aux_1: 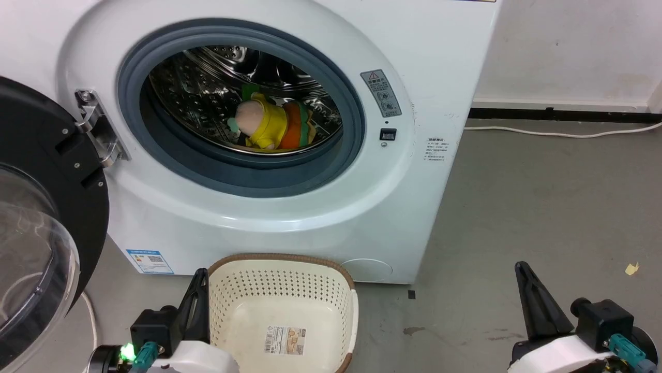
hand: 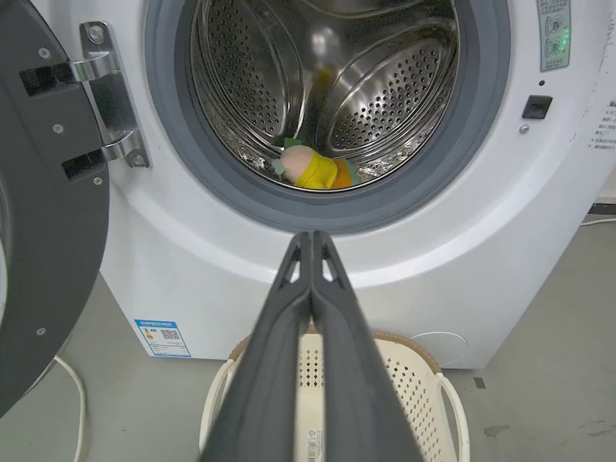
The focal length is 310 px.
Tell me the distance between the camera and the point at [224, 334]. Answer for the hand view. 526 mm
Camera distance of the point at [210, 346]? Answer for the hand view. 549 mm
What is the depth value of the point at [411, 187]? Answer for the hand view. 375 mm
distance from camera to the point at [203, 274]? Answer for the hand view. 450 mm
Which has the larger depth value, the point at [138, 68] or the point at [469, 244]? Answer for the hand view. the point at [469, 244]
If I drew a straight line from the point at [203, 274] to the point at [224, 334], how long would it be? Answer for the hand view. 136 mm
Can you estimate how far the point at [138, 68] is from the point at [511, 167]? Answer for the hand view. 406 mm
